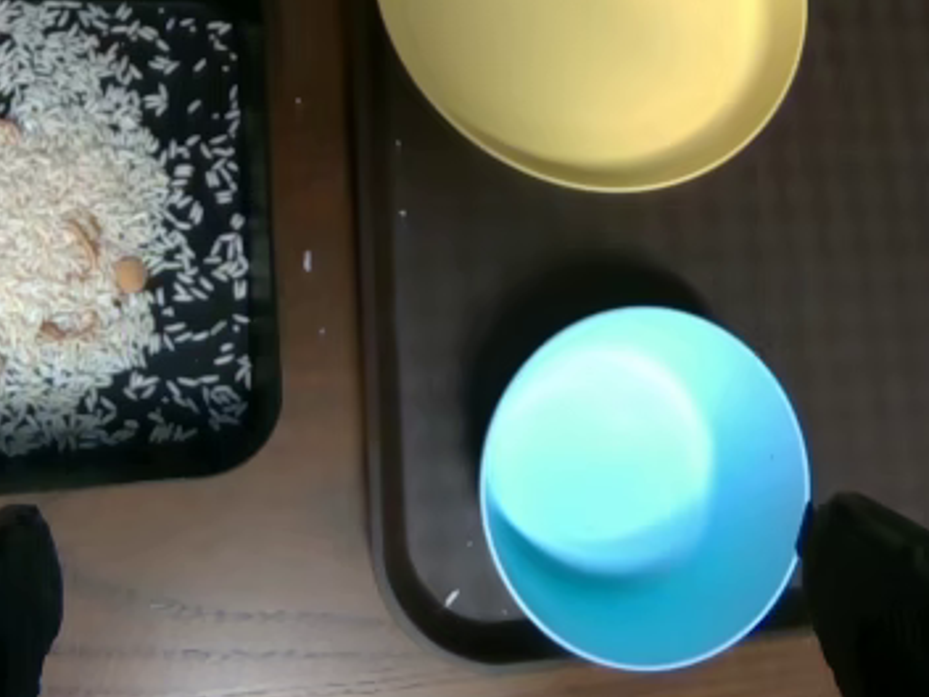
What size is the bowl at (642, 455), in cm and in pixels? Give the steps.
True span ≈ 12.0 cm
Opposite edges: (645, 307), (645, 669)
Apparent span = 669 - 307 = 362 px
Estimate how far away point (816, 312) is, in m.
0.361
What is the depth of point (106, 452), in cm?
29.9
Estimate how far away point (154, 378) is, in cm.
30.5
